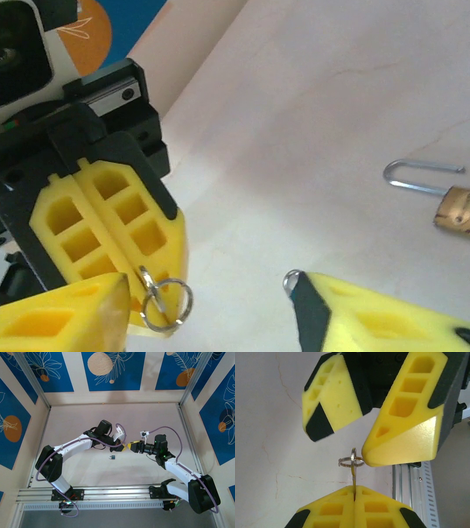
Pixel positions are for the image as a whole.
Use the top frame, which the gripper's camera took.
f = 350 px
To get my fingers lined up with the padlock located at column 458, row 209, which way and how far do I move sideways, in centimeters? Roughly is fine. Right 15 centimeters.
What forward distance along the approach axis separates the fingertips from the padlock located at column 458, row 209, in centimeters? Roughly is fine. Approx. 11 centimeters.
